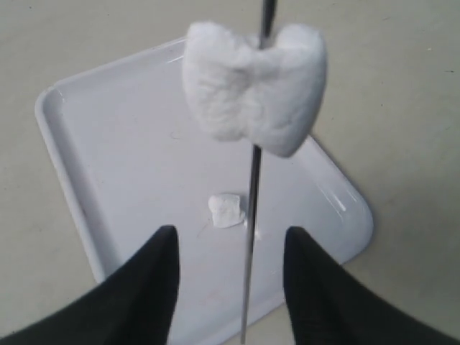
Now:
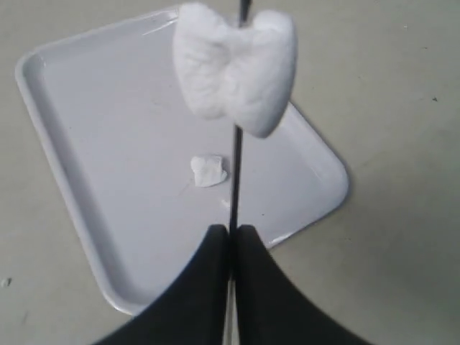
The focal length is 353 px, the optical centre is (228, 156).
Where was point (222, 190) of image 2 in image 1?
[240, 230]
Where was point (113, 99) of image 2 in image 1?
[130, 134]
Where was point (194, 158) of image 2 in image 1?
[212, 198]
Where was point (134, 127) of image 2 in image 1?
[152, 164]
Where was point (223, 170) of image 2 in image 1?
[241, 210]
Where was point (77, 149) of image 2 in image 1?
[96, 188]
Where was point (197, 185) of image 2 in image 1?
[215, 225]
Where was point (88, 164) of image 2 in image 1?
[106, 203]
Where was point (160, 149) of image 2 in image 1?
[178, 186]
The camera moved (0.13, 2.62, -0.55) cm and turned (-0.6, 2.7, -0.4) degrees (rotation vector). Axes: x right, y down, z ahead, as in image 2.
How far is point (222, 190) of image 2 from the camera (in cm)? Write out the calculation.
Match in image 1: (240, 230)
Lens distortion: small
With the camera's turn undone = (240, 230) rotated by (0.6, -2.7, 0.4) degrees = (223, 226)
Parallax in y = 226 - 190 = 36 px
Pixels from centre = 226 - 156 = 70 px
Depth = (focal length * move down - pixels from centre * move ahead) / parallax = (353 * 2.62 - 70 * (-0.55)) / 36 = (924.86 - (-38.5)) / 36 = 963.36 / 36 = 26.8 cm
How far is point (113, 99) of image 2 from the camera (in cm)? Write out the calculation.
Match in image 1: (130, 134)
Lens distortion: small
With the camera's turn undone = (130, 134) rotated by (0.6, -2.7, 0.4) degrees = (112, 129)
Parallax in y = 129 - 99 = 30 px
Pixels from centre = 129 - 156 = -27 px
Depth = (focal length * move down - pixels from centre * move ahead) / parallax = (353 * 2.62 - (-27) * (-0.55)) / 30 = (924.86 - 14.85) / 30 = 910.01 / 30 = 30.3 cm
